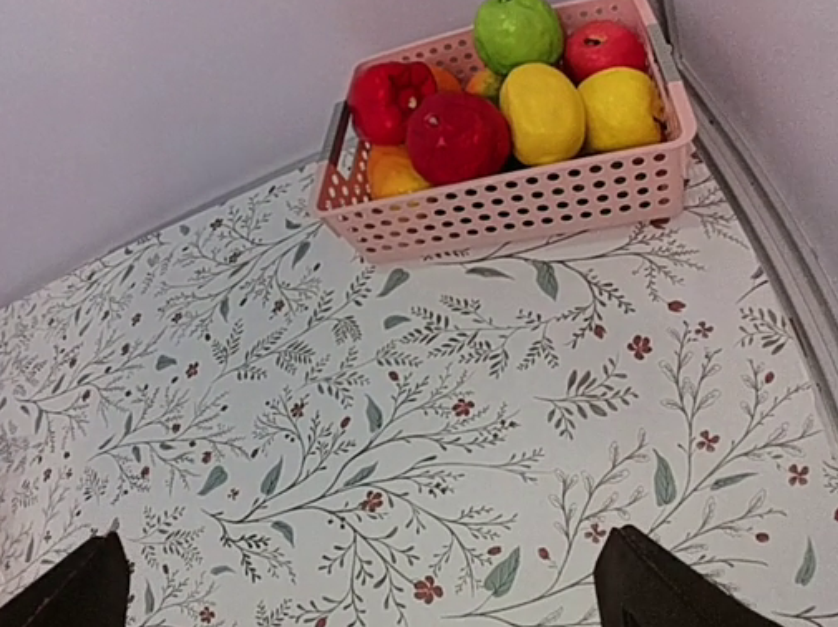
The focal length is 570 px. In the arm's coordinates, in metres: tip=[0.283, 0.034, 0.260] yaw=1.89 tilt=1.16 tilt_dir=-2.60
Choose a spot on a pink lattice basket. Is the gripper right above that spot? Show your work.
Pink lattice basket: pixel (634, 184)
Spot straight below the gripper: (565, 613)
Error right in the image: about 0.111 m
Error up in the image: about 0.249 m
Image right, in the arm's axes = (cos(yaw), sin(yaw)) = (cos(1.89), sin(1.89)) = (-0.314, 0.949)
Image up, in the arm's axes = (-sin(yaw), cos(yaw)) = (-0.949, -0.314)
Move = error right * image right + error up * image up = 0.111 * (-0.314, 0.949) + 0.249 * (-0.949, -0.314) = (-0.271, 0.027) m
New position = tip + move = (0.283, 0.034) + (-0.271, 0.027) = (0.012, 0.061) m
Distance to move = sqrt((-0.271)^2 + 0.027^2) = 0.272 m
Lined up (within 0.02 m)? 0.272 >= 0.02, so no
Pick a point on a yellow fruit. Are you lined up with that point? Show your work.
Yellow fruit: pixel (541, 105)
Spot straight below the gripper: (565, 613)
Error right in the image: about 0.068 m (as if seen from straight overhead; perspective puts the point's pixel left of the landing spot)
Error up in the image: about 0.300 m
Image right, in the arm's axes = (cos(yaw), sin(yaw)) = (cos(1.89), sin(1.89)) = (-0.314, 0.949)
Image up, in the arm's axes = (-sin(yaw), cos(yaw)) = (-0.949, -0.314)
Move = error right * image right + error up * image up = 0.068 * (-0.314, 0.949) + 0.300 * (-0.949, -0.314) = (-0.306, -0.030) m
New position = tip + move = (0.283, 0.034) + (-0.306, -0.030) = (-0.023, 0.004) m
Distance to move = sqrt((-0.306)^2 + (-0.030)^2) = 0.307 m
Lined up (within 0.02 m)? 0.307 >= 0.02, so no
